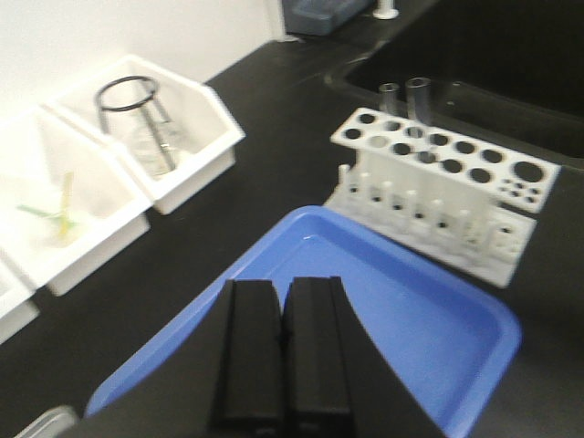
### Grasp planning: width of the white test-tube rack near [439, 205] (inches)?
5.3 inches

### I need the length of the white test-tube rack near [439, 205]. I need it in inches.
11.4 inches

